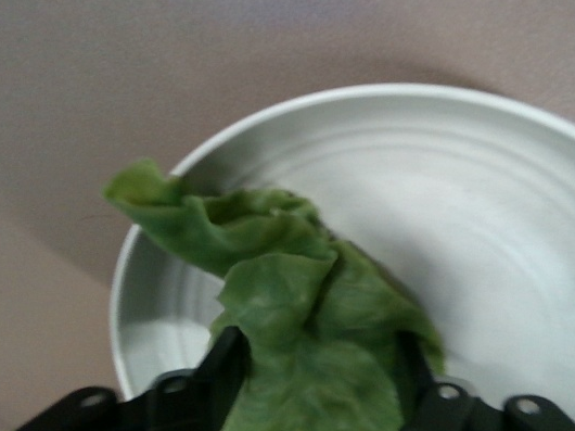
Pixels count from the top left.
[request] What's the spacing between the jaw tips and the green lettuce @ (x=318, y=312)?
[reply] Approximately 1.4 inches.
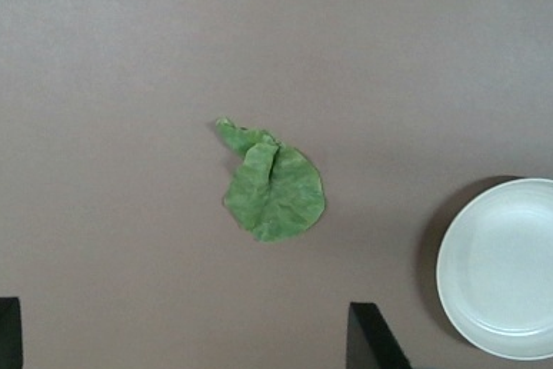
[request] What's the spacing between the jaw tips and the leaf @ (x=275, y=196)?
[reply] Approximately 17.4 inches.
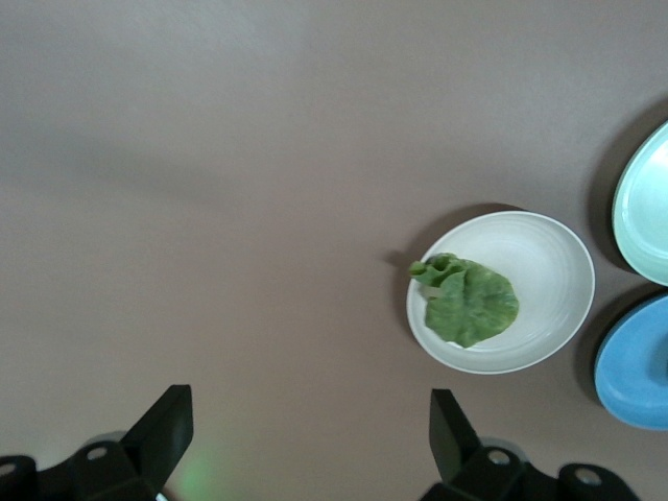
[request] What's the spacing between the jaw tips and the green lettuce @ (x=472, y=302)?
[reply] Approximately 13.0 inches.
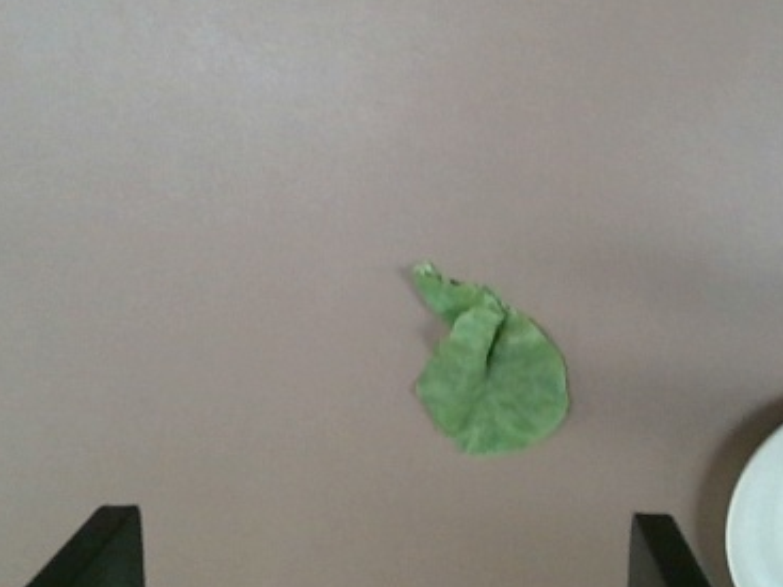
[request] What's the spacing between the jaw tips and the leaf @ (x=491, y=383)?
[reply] Approximately 16.8 inches.
